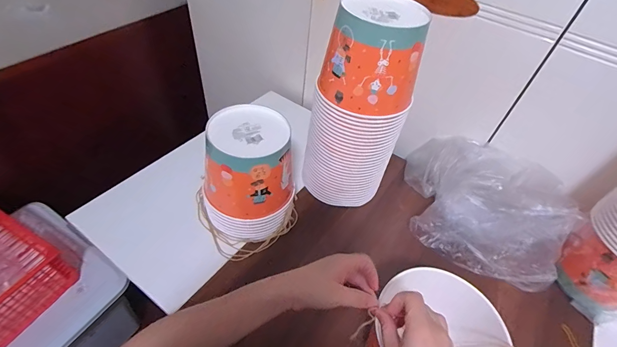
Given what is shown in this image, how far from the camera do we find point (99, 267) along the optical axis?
87.2 cm

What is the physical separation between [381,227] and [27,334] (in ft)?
2.781

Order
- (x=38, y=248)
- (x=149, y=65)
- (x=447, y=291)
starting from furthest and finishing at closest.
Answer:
(x=149, y=65) → (x=38, y=248) → (x=447, y=291)

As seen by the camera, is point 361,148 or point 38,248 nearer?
point 361,148

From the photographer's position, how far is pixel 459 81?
0.671m

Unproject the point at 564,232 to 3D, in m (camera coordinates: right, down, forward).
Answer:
(0.446, 0.103, 0.573)

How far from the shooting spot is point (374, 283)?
0.401 metres

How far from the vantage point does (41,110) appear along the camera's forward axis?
35.53 inches

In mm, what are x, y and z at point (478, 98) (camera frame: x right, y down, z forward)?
(345, -152, 667)

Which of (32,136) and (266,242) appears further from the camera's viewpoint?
(32,136)

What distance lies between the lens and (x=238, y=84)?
1.220 metres

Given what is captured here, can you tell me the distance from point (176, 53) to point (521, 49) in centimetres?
100.4

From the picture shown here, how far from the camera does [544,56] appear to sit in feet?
1.813

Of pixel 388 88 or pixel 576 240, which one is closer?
pixel 388 88

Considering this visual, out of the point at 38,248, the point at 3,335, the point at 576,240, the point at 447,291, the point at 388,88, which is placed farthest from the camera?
the point at 38,248

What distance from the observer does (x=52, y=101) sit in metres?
0.914

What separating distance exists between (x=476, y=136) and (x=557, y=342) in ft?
1.289

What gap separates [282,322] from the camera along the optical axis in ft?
1.671

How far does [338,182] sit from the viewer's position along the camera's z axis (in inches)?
24.97

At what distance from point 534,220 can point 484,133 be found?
0.659 ft

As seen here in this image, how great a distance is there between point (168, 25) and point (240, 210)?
0.795 meters

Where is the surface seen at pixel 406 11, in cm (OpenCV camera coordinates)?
(14.6, -24.1, 49.0)

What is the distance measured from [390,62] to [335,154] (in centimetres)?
19.6
